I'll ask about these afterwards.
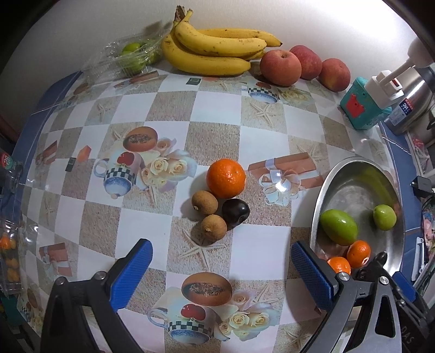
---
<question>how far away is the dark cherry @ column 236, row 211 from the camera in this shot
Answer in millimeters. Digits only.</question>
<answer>159</answer>
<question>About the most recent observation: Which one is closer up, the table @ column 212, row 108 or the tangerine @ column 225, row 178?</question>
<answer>tangerine</answer>
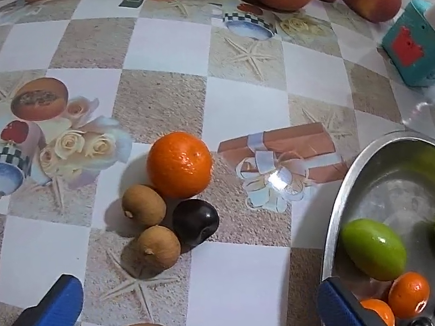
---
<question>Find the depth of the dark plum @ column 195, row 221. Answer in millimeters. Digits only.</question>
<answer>162</answer>
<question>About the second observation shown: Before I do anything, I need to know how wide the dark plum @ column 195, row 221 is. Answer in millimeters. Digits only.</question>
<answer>28</answer>
